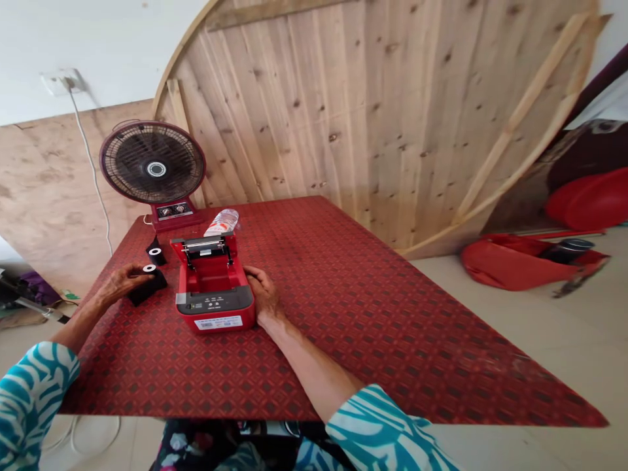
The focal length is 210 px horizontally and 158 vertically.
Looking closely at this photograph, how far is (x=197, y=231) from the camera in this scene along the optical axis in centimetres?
60.2

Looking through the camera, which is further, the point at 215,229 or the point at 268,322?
the point at 215,229

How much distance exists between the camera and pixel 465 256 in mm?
1836

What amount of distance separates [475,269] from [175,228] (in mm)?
1753

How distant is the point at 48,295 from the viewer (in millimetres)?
736

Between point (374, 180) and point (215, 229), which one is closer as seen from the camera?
point (215, 229)

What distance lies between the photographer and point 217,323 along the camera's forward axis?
30.4 cm

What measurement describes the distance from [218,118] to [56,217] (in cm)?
93.5

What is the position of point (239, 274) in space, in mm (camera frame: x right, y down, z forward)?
(-122, 96, 375)

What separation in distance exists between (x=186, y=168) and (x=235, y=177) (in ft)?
1.056

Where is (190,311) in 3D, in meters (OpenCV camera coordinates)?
(-0.166, 0.152, 0.273)

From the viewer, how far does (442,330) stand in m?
0.465

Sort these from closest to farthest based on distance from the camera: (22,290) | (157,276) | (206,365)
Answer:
(206,365) < (157,276) < (22,290)

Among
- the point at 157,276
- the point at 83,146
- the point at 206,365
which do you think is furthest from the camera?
the point at 83,146

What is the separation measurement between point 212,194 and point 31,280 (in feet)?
4.388

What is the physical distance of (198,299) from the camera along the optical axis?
0.290 m

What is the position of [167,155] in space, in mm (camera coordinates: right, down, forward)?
(-358, -292, 466)

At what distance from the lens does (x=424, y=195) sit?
1.387 m

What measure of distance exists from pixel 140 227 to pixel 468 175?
59.84 inches

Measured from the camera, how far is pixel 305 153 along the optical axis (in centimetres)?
92.3

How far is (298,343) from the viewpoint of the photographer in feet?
1.059

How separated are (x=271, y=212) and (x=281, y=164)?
1.059ft

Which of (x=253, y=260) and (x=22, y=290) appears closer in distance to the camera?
(x=253, y=260)
